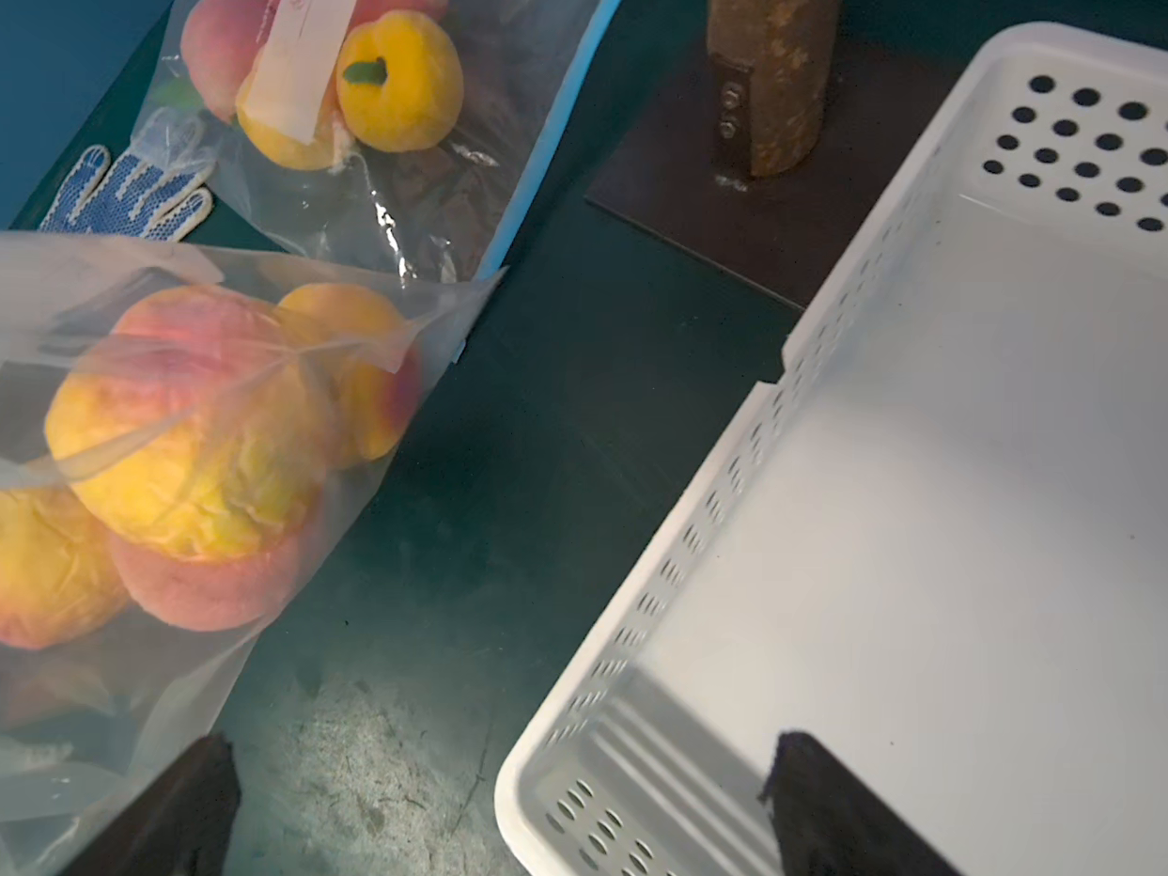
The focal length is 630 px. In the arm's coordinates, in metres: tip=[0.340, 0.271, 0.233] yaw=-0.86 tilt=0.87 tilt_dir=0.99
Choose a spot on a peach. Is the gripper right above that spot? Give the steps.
Peach: at (194, 414)
Spot straight below the gripper: (644, 717)
Error right in the picture ≈ -0.108 m
Error up in the picture ≈ 0.083 m
Picture right, in the arm's axes = (cos(yaw), sin(yaw)) = (cos(-0.86), sin(-0.86)) = (0.652, -0.758)
Picture up, in the arm's axes = (-sin(yaw), cos(yaw)) = (0.758, 0.652)
Move = error right × picture right + error up × picture up = -0.108 × (0.652, -0.758) + 0.083 × (0.758, 0.652) = (-0.008, 0.136) m
New position = tip + move = (0.340, 0.271) + (-0.008, 0.136) = (0.332, 0.407) m
Length of the move = √((-0.008)² + 0.136²) = 0.136 m
Lined up (within 0.02 m)? 0.136 ≥ 0.02, so no
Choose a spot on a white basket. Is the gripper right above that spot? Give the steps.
White basket: at (1020, 551)
Spot straight below the gripper: (644, 717)
Error right in the picture ≈ 0.155 m
Error up in the picture ≈ 0.061 m
Picture right, in the arm's axes = (cos(yaw), sin(yaw)) = (cos(-0.86), sin(-0.86)) = (0.652, -0.758)
Picture up, in the arm's axes = (-sin(yaw), cos(yaw)) = (0.758, 0.652)
Move = error right × picture right + error up × picture up = 0.155 × (0.652, -0.758) + 0.061 × (0.758, 0.652) = (0.147, -0.078) m
New position = tip + move = (0.340, 0.271) + (0.147, -0.078) = (0.487, 0.193) m
Length of the move = √(0.147² + (-0.078)²) = 0.166 m
Lined up (within 0.02 m)? 0.166 ≥ 0.02, so no
